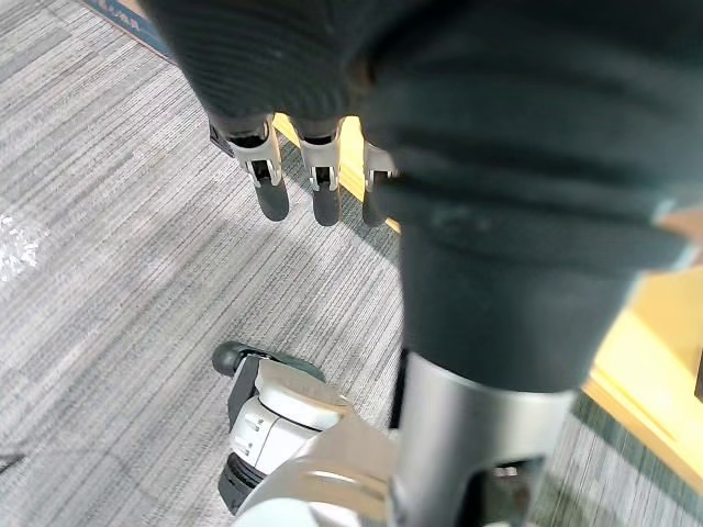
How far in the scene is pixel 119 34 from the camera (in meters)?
0.561

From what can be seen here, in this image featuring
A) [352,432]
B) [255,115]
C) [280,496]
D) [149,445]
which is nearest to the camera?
[255,115]

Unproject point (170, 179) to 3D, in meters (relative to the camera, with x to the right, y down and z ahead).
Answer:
(-0.304, -0.151, 0.536)

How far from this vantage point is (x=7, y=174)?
18.58 inches

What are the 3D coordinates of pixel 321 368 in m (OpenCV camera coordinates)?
(-0.064, 0.158, 0.551)

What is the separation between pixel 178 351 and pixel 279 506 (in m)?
0.430

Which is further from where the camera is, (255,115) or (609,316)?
(255,115)

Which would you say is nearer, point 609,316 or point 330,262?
point 609,316

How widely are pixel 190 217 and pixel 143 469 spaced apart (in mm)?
367

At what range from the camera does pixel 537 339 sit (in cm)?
5.4

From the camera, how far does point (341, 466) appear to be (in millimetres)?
157

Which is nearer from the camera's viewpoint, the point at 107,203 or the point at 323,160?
the point at 323,160

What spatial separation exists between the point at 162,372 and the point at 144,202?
261mm

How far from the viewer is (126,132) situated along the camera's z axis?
1.743ft

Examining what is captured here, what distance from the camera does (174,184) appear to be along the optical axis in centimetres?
53.6

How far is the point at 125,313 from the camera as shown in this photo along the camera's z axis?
0.482 meters

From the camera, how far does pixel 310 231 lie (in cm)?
59.1

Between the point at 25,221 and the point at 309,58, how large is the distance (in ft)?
2.028

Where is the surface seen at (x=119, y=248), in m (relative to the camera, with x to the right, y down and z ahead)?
(-0.358, -0.037, 0.495)

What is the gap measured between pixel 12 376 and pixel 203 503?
0.304 metres

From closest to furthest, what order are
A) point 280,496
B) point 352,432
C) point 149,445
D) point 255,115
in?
point 255,115, point 280,496, point 352,432, point 149,445

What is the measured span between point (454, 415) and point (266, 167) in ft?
0.408

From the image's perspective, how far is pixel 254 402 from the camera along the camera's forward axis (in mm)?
281
